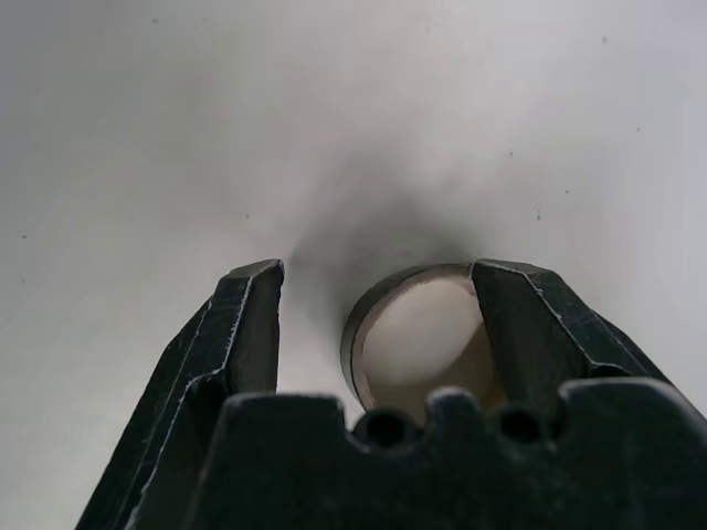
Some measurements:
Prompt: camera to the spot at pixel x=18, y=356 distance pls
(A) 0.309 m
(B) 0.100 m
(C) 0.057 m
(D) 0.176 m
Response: (B)

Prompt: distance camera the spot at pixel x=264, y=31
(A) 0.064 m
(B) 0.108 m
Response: (B)

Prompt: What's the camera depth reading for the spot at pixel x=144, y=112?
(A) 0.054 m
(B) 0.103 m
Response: (B)

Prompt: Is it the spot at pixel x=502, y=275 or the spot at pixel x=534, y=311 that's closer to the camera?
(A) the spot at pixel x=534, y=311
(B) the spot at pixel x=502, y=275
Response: (A)

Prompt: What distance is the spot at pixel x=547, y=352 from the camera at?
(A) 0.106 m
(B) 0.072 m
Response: (B)

